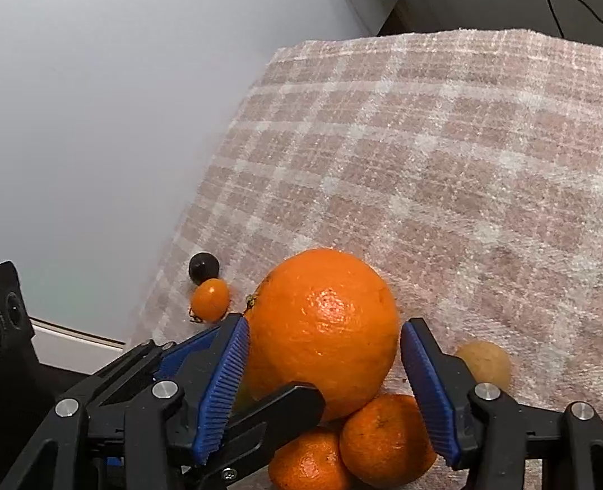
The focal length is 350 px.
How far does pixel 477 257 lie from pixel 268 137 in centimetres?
18.5

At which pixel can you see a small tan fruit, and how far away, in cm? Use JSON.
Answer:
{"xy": [486, 363], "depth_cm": 9.9}

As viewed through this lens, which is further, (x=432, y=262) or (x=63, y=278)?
(x=63, y=278)

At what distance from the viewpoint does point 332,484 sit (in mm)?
113

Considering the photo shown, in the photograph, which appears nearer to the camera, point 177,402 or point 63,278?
point 177,402

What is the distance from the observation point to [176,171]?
31.4 cm

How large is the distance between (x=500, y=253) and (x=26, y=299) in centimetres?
36.3

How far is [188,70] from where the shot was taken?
28.7 centimetres

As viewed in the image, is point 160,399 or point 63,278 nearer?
point 160,399

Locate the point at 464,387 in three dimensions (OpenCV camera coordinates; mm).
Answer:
(41, 37, 76)

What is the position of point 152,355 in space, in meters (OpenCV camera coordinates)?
(-0.079, 0.059, 0.164)

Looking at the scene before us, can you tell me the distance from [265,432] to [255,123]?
0.248 meters

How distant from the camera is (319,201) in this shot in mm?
202

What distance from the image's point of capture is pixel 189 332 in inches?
9.39

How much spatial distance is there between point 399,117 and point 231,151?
15.4 cm

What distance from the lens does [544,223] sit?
11.9cm

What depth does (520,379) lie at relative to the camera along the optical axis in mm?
106

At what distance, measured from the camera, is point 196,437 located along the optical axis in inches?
2.64
